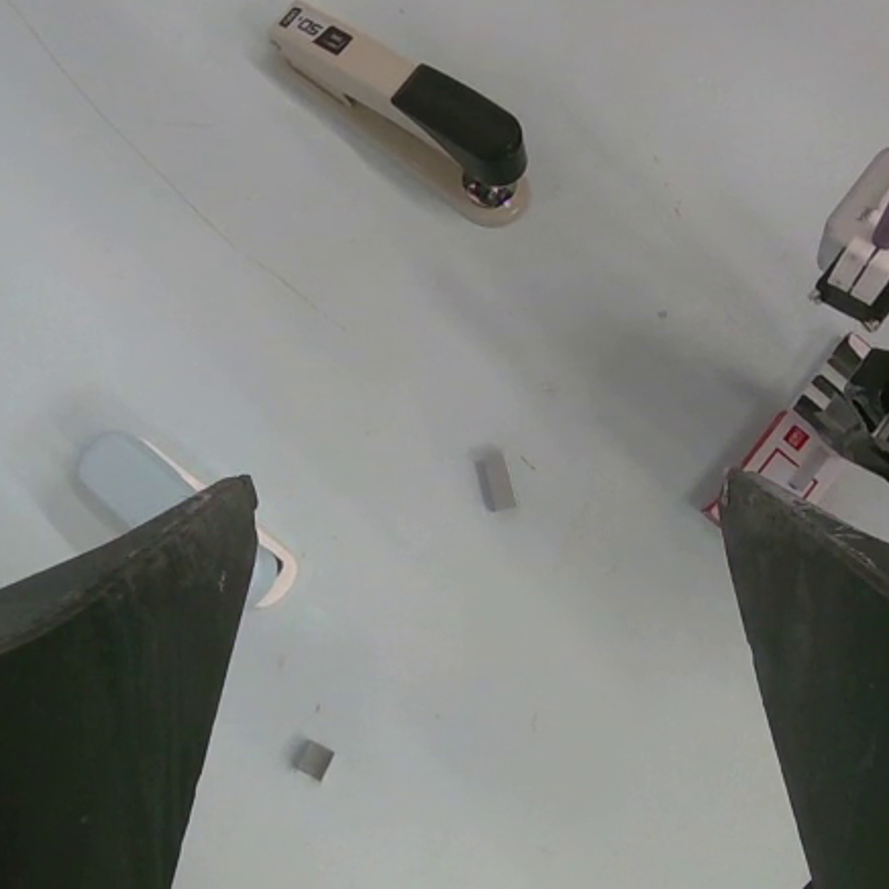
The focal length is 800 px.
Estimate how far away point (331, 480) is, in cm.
38.8
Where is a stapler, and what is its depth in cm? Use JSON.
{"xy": [429, 119], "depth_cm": 37.0}
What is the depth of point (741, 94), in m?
0.437
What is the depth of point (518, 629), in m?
0.382
